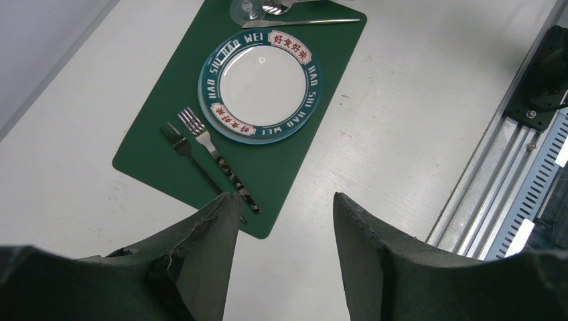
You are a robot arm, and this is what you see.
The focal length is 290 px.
Straight-line distance, the spot at 369,249 to the dark green rectangular placemat at 151,157: 48.5 cm.
Measured point to point, the spot at 72,167 and the spot at 72,110 are 10.6 cm apart.
Between the dark green rectangular placemat at 151,157 and the spot at 369,249, the more distant from the lens is the dark green rectangular placemat at 151,157.
The spot at 72,167 lies at roughly 49.6 cm from the camera.
A straight line from the spot at 377,118 to the spot at 230,162 would be 26.5 cm long.
